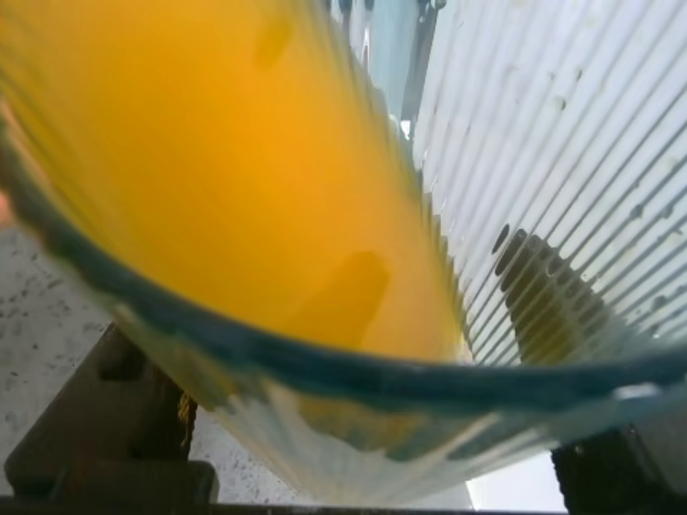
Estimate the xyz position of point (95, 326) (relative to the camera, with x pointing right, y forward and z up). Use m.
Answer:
(-0.086, 0.157, -0.024)

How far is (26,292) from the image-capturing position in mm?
138

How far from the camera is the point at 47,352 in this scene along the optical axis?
14.2cm

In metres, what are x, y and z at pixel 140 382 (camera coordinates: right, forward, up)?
(-0.035, 0.077, -0.021)

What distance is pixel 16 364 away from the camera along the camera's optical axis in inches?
5.23

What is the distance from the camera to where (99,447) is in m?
0.07

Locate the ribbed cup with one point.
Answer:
(584, 186)

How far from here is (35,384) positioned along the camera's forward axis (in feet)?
0.45

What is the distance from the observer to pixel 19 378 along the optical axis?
13.3 centimetres

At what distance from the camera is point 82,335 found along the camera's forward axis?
15.2 centimetres

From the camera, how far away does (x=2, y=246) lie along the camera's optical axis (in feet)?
0.44
